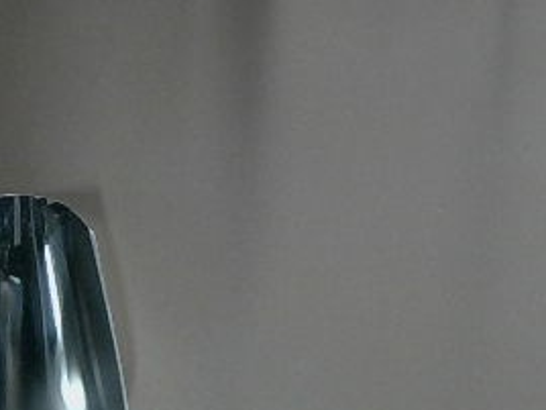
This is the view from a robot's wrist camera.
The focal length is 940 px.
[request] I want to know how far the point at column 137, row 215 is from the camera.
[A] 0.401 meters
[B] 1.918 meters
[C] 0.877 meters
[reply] [A] 0.401 meters
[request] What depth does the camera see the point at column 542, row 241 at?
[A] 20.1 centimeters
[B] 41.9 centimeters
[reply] [B] 41.9 centimeters
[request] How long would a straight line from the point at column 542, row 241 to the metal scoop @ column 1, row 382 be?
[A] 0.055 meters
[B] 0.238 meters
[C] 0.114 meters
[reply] [B] 0.238 meters
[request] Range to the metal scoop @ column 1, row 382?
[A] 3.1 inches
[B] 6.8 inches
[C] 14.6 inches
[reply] [C] 14.6 inches
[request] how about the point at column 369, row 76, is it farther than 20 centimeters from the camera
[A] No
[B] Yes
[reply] [B] Yes
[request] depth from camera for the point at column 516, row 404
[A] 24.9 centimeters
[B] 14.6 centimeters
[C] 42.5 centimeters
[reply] [C] 42.5 centimeters
